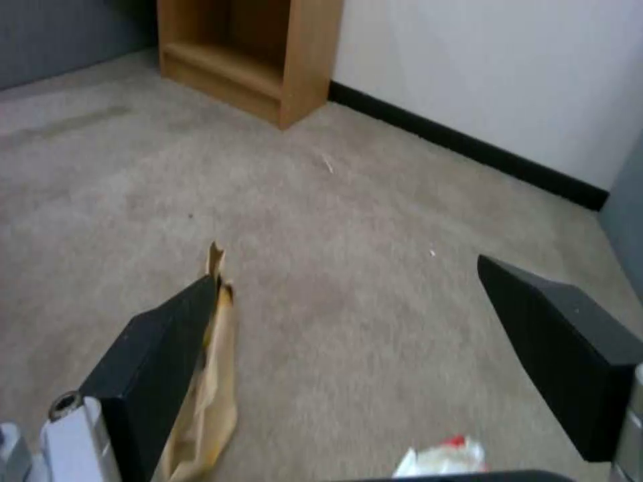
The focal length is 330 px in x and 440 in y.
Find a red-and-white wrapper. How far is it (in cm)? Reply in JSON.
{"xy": [441, 458], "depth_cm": 30.6}
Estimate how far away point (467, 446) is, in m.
0.335
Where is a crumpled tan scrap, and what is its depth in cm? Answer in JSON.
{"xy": [214, 395], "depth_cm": 29.1}
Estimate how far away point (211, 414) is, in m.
0.283
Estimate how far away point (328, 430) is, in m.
0.331
